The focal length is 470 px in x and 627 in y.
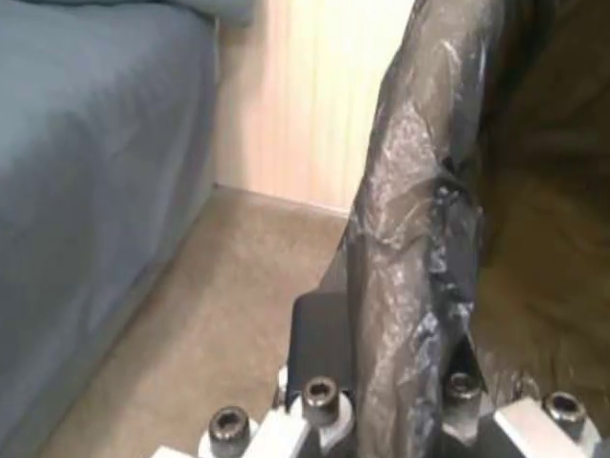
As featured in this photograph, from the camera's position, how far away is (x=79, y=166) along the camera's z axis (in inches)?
18.83

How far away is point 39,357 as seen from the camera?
0.454 m

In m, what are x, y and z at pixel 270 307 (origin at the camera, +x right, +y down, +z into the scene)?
(-0.053, 0.094, 0.744)

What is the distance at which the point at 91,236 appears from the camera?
502 mm

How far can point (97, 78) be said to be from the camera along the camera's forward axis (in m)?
0.527

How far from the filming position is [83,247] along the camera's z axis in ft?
1.622

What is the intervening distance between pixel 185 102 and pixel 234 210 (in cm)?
26.4

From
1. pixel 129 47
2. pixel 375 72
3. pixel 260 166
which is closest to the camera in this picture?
pixel 129 47

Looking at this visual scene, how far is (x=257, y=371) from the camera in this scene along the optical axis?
65.7 cm

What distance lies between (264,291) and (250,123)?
0.843 feet

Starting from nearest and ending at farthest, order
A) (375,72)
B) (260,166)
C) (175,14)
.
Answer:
(175,14)
(375,72)
(260,166)

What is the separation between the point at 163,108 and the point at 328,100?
0.316m

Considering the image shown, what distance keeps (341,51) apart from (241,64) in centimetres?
18.2

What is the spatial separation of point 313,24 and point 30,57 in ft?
1.381

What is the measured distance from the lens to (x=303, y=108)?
2.817 ft

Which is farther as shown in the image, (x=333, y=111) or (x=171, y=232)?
(x=333, y=111)

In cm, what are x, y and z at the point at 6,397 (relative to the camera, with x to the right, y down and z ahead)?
(-26.4, 11.3, 42.1)

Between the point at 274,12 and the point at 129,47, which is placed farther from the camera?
the point at 274,12

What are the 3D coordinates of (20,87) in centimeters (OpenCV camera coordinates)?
(-27.8, -10.3, 47.9)

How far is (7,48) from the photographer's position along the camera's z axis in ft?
1.767

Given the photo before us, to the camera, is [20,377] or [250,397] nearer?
[20,377]

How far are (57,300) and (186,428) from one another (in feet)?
0.675

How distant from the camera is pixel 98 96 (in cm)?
51.3
